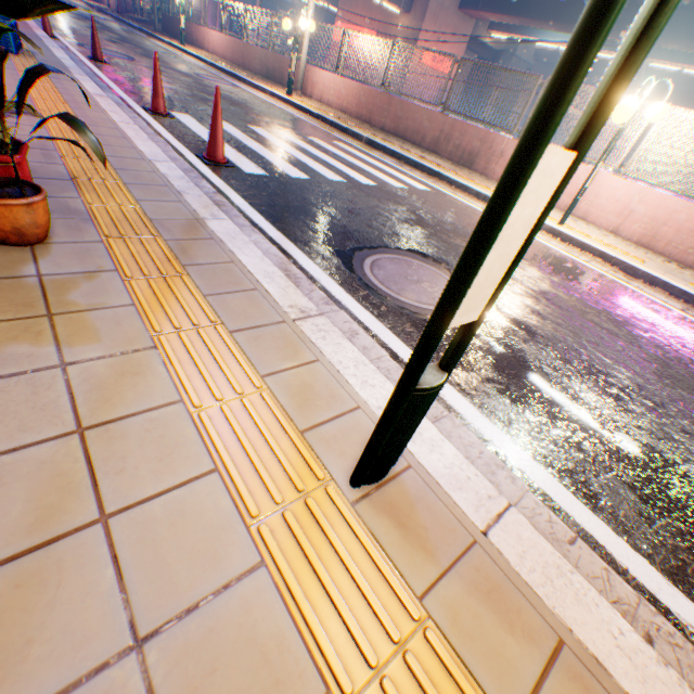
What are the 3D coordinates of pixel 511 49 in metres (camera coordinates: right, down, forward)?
(17.37, -31.47, 36.69)

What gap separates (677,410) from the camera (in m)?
2.83

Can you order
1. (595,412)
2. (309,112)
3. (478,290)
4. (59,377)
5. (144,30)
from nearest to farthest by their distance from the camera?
1. (478,290)
2. (59,377)
3. (595,412)
4. (309,112)
5. (144,30)

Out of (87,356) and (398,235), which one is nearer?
(87,356)

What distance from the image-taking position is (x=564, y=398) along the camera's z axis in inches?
99.2

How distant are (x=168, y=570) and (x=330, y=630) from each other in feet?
1.54

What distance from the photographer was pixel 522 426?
2.15 m

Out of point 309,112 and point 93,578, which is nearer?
point 93,578

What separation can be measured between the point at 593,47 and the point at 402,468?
1309 mm

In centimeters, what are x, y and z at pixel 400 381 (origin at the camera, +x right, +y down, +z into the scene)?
(15, 10, 98)

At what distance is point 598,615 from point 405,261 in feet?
10.4

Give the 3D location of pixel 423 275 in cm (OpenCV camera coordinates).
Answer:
(79, -73, 358)

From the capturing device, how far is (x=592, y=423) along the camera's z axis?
7.79 feet

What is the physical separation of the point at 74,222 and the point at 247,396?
1773mm

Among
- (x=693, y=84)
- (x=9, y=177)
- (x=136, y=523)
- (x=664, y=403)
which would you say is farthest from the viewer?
(x=693, y=84)

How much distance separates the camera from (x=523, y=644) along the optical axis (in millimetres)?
1041

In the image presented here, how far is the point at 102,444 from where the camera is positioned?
1.17 meters

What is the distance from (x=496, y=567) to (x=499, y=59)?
166ft

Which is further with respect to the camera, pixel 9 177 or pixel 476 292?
pixel 9 177

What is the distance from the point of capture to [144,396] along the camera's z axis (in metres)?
1.35

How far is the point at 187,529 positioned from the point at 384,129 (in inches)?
510

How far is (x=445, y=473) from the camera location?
57.2 inches

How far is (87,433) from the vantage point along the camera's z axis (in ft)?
3.88
